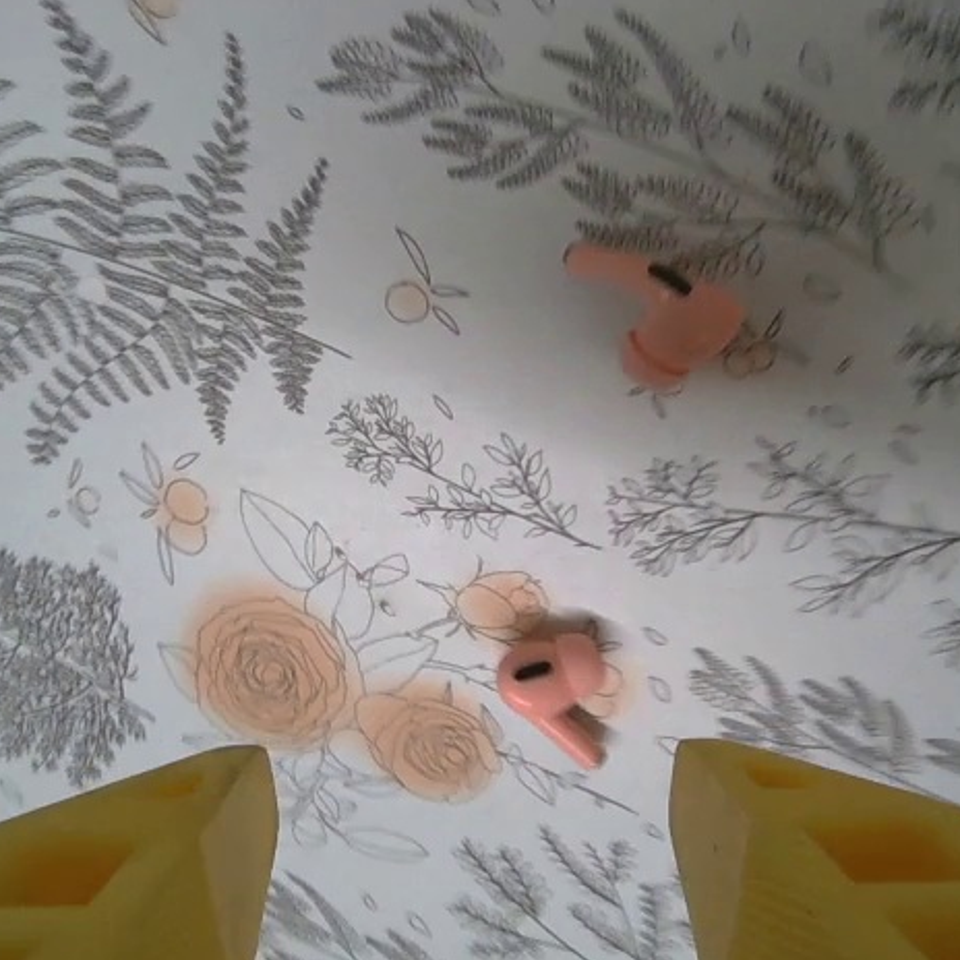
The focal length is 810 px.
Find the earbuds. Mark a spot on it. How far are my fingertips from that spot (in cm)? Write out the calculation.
Where the fingertips would meet: pixel (473, 779), depth ~ 9.3 cm
Earbuds: pixel (551, 685), depth ~ 15.9 cm
Ahead = object depth - fingertip depth = 15.9 - 9.3 = 6.6 cm
Right of the fingertips ~ 1.6 cm
Down from the fingertips ~ 0.7 cm
Total distance = sqrt(ahead**2 + right**2 + down**2) = sqrt(6.6**2 + 1.6**2 + 0.7**2) = 6.8 cm
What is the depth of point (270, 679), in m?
0.186
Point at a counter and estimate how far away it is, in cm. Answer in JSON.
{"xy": [954, 658], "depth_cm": 15.6}
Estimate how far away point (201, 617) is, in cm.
18.5
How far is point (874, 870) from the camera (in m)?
0.072
